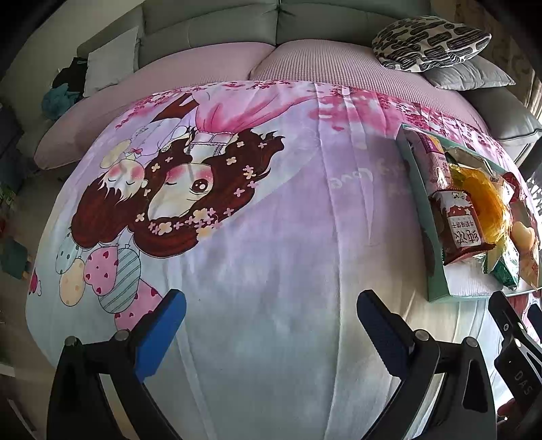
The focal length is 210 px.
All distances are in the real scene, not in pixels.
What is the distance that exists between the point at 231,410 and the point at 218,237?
0.154 metres

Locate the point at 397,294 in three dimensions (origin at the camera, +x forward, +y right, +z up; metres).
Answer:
(0.150, 0.110, -0.053)

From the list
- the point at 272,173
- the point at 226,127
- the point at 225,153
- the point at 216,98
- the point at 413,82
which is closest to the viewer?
the point at 272,173

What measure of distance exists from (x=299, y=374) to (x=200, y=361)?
0.258 ft

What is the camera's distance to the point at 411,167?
19.1 centimetres

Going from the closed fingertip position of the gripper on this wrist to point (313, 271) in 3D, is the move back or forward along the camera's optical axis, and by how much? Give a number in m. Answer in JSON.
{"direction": "forward", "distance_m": 0.036}

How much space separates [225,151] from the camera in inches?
9.49

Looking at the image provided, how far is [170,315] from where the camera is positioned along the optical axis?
0.287ft

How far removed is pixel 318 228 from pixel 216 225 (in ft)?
0.312

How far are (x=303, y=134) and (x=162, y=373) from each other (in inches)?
12.01

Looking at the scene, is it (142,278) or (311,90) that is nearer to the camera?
(142,278)

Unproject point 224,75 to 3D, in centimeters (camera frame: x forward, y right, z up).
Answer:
(42.1, -12.0, 41.1)

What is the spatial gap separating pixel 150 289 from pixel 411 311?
237mm

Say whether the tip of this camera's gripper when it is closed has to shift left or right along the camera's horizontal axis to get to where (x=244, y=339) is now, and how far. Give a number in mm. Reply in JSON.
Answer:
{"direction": "left", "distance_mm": 20}

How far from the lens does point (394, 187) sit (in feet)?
0.656

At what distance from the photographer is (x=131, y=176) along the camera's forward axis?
0.764 feet

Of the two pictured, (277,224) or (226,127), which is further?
(226,127)

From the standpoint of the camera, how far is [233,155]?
0.774 ft

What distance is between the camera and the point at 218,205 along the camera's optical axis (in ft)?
0.674

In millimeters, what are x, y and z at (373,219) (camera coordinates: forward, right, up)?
(184, 100, 13)

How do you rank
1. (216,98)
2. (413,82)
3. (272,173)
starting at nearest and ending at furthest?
1. (272,173)
2. (216,98)
3. (413,82)

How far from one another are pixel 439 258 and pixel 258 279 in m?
0.158

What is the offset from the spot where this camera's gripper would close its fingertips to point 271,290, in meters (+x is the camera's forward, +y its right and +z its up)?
(0.032, 0.002, -0.011)

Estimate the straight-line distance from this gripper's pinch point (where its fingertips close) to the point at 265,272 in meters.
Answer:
0.040

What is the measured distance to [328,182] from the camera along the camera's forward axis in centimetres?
20.6

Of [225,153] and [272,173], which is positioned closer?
[272,173]

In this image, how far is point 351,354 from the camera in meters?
0.133
